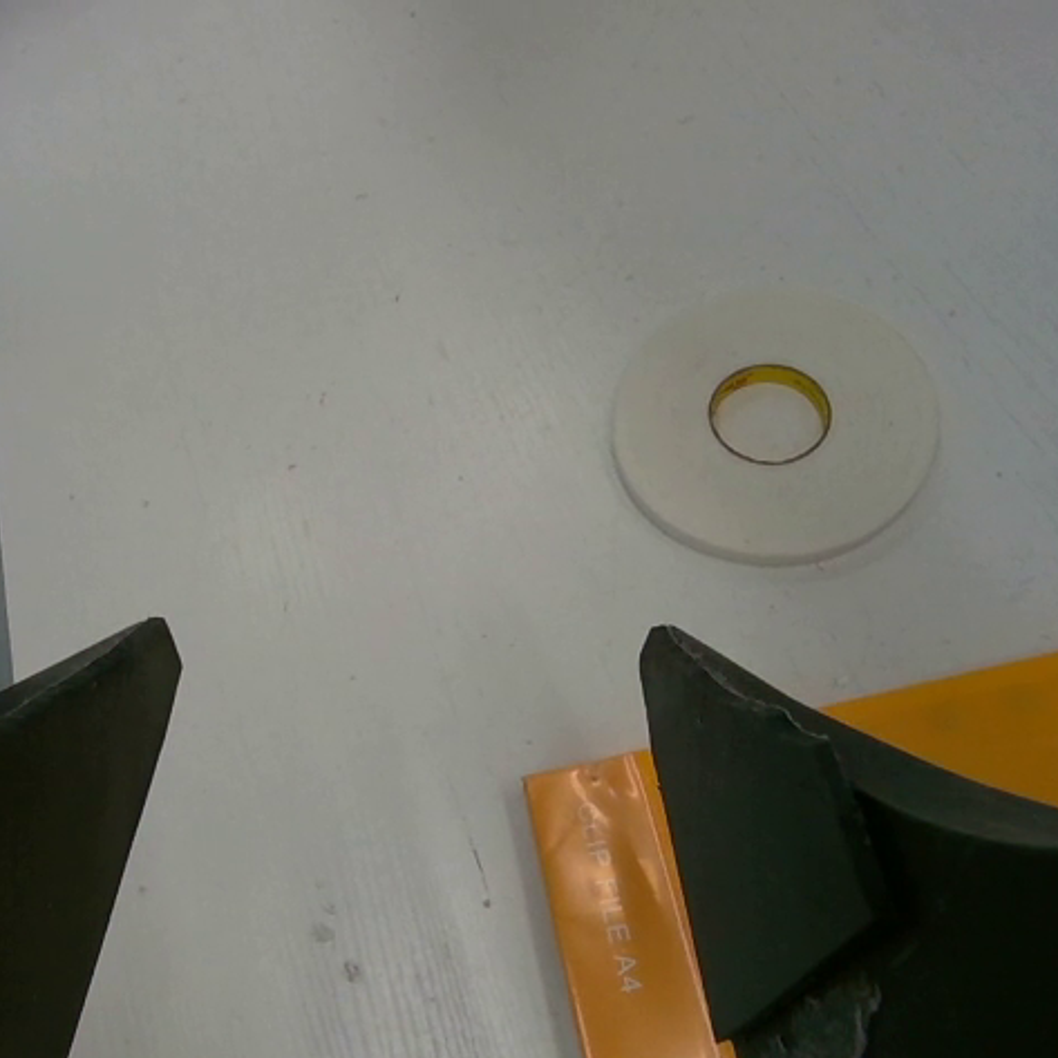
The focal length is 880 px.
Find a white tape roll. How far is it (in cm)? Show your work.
Pixel: (804, 508)
Edges: (616, 428), (938, 428)
Span in the image = 938 - 616 = 322 px
True span ~ 10.9 cm
Depth = focal length * true span / span in the image = 880 * 10.9 / 322 = 29.8 cm
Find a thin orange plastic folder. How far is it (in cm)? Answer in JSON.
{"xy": [1056, 728], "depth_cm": 24.8}
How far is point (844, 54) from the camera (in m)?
0.378
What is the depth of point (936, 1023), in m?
0.067
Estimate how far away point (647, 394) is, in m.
0.330
